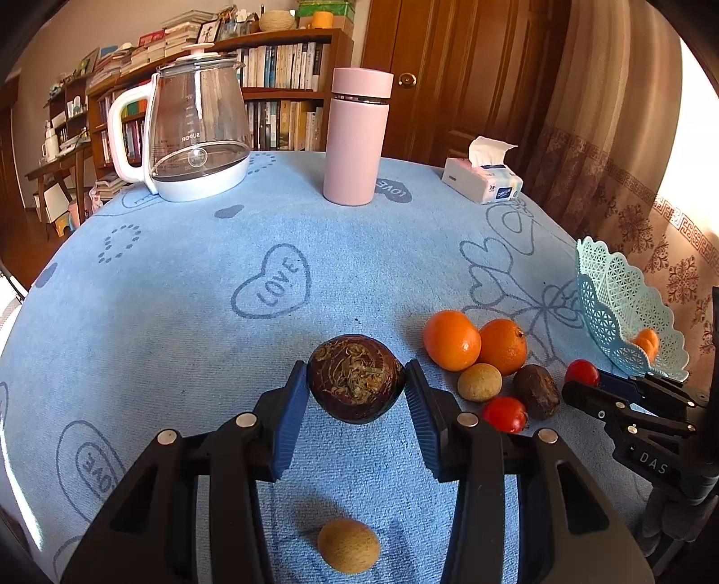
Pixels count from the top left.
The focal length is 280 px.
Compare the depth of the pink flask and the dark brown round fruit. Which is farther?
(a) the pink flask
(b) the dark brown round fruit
a

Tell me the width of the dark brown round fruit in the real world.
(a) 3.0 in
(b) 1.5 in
b

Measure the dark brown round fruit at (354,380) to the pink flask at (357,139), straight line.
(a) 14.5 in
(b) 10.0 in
b

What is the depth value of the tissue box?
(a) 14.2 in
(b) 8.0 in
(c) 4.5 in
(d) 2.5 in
a

